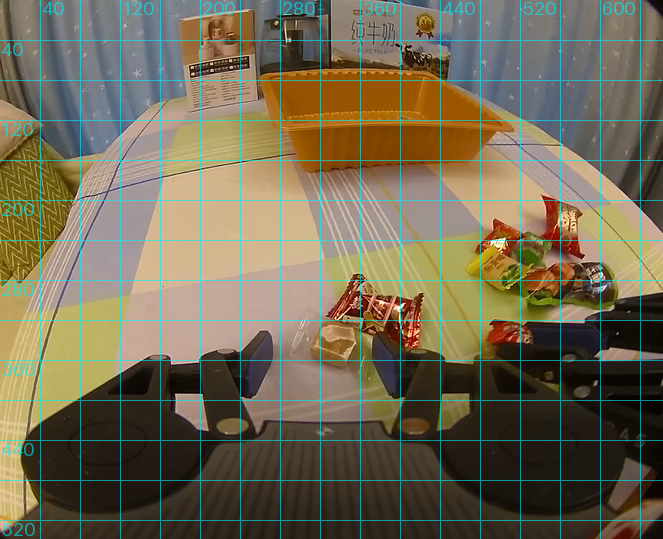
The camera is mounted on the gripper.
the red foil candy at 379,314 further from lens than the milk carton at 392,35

nope

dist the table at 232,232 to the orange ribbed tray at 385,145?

About 17.3 cm, straight-line.

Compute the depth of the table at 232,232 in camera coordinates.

Depth: 24.3 cm.

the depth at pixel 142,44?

It's roughly 65.1 cm from the lens.

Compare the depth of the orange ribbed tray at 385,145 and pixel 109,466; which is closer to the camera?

The nearer one is pixel 109,466.

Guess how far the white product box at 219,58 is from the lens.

Roughly 44.2 cm from the viewpoint.

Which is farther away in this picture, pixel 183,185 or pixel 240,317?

Pixel 183,185 sits farther back.

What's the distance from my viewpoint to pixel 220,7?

Approximately 60.5 cm.

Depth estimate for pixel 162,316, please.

That's 18.4 cm.

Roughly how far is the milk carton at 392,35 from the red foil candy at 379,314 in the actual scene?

I'd say 58.1 cm.

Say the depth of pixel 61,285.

Approximately 19.7 cm.

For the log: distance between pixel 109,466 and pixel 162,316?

Just about 15.9 cm.

